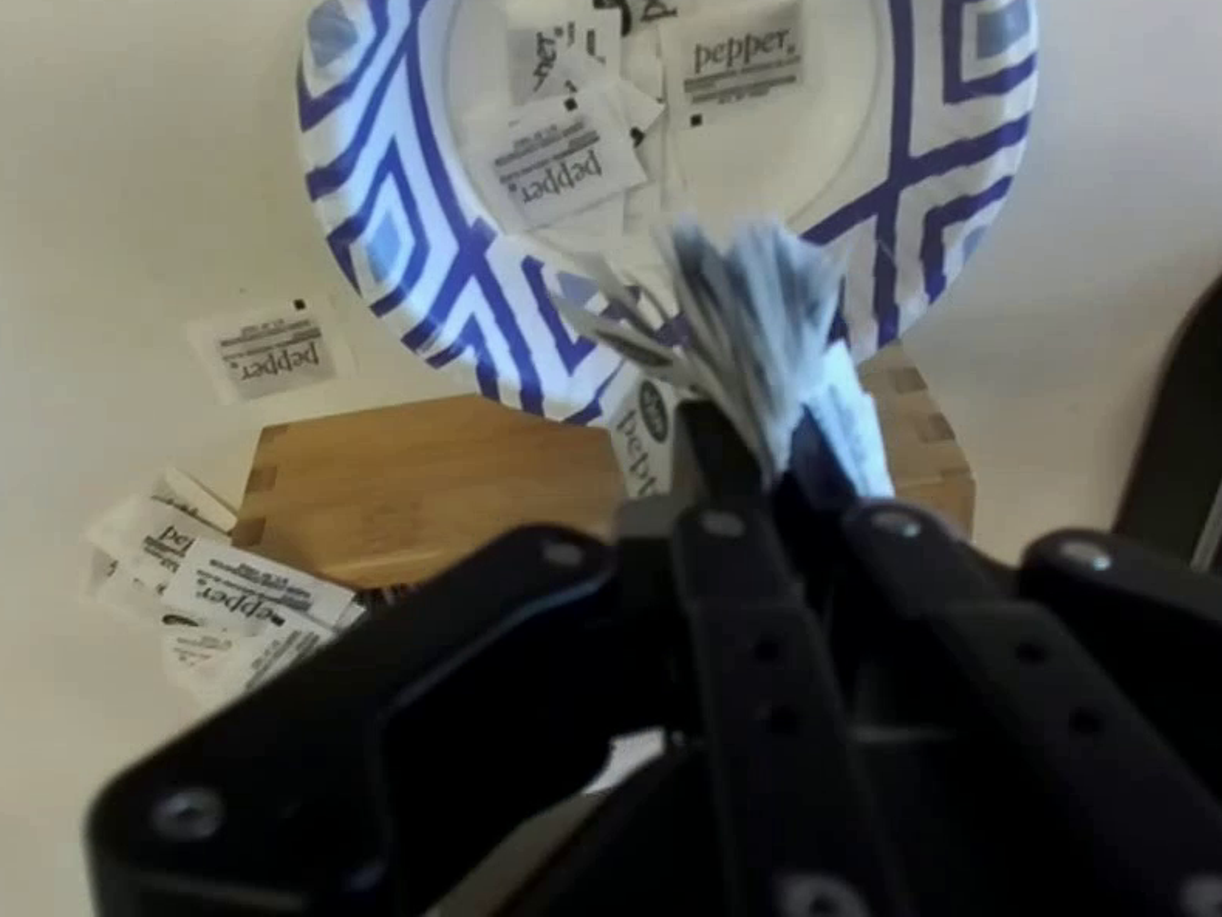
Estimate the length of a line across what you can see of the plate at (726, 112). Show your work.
Physical span ≈ 14.8 cm
Opposite edges: (299, 112), (1029, 112)
Span in pixels = 1029 - 299 = 730 px
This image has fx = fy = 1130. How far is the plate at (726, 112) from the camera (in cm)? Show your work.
Depth = focal length * physical span / span in pixels = 1130 * 14.8 / 730 = 22.9 cm
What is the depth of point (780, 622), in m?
0.102
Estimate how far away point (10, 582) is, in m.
0.345
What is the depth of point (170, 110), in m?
0.259
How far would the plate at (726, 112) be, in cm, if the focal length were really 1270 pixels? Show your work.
Depth = focal length * physical span / span in pixels = 1270 * 14.8 / 730 = 25.7 cm
